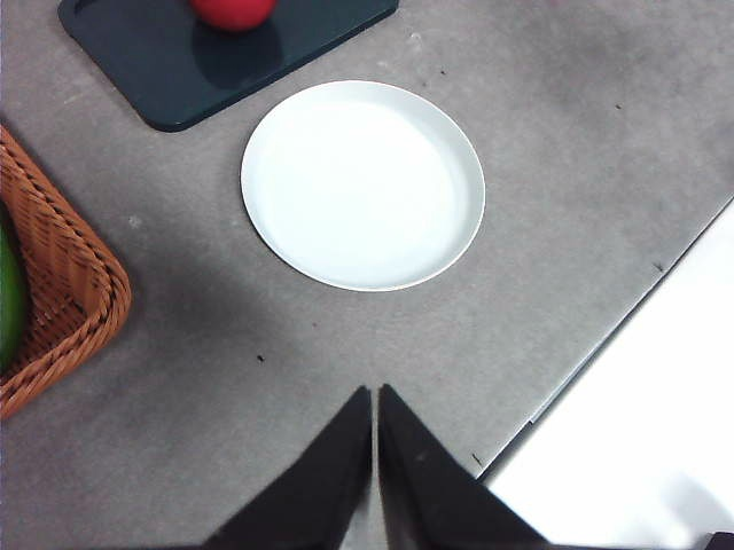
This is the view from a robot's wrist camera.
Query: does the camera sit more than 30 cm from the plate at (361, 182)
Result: Yes
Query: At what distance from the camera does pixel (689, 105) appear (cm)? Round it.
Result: Approximately 50 cm
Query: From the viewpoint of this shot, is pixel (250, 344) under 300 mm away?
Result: No
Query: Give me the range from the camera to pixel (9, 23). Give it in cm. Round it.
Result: Approximately 43 cm
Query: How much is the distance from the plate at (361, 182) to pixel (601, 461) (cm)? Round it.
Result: Approximately 27 cm
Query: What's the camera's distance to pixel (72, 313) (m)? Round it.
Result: Approximately 0.34 m
